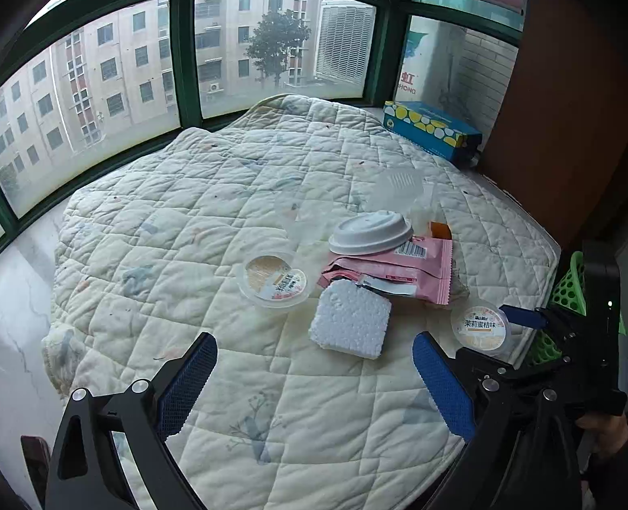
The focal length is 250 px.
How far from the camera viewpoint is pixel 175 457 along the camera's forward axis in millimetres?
129

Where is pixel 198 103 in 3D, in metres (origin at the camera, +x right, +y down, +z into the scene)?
(-0.281, -0.375, 0.479)

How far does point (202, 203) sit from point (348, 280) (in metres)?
0.243

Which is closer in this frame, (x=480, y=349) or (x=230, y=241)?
(x=480, y=349)

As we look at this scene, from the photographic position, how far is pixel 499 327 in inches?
7.35

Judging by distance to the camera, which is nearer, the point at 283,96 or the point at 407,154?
the point at 407,154

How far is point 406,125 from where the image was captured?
1.713 ft

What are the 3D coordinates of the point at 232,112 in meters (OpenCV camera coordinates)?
(-0.216, -0.383, 0.562)

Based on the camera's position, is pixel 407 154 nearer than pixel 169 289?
No

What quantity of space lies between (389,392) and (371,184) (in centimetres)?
30.8

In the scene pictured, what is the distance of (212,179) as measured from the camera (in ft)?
1.218

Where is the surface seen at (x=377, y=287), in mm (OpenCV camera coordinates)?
(56, 28, 216)

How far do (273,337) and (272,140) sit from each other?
41.0 centimetres

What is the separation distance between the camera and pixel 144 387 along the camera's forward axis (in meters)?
0.060

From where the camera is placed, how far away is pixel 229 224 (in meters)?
0.304

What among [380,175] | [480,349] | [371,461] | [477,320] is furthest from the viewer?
[380,175]

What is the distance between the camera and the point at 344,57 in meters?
0.602

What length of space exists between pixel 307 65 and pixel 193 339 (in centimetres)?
73.8

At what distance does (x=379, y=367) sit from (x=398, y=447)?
77 millimetres

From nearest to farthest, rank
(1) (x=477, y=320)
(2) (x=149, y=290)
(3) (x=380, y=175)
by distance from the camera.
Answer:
1. (1) (x=477, y=320)
2. (2) (x=149, y=290)
3. (3) (x=380, y=175)

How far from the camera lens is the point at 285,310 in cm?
23.3

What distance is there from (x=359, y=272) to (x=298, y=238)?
9.7 centimetres

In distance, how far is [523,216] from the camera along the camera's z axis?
401 mm
